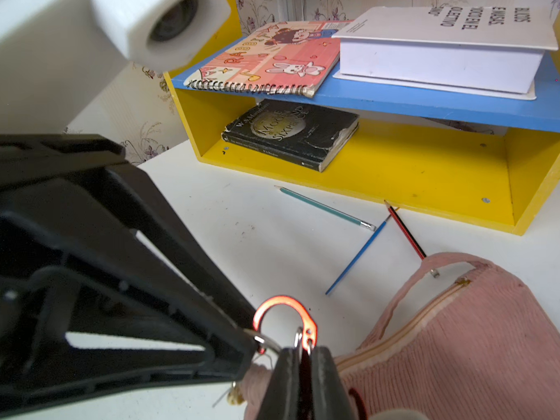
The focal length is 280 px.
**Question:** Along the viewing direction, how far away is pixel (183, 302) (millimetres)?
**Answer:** Looks like 84 mm.

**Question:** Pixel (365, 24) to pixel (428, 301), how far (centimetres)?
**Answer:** Close to 32.0 cm.

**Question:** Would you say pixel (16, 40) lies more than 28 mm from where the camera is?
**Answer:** Yes.

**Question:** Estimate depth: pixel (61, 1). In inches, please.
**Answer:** Around 2.5 in.

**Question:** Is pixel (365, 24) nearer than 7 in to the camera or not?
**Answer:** No.

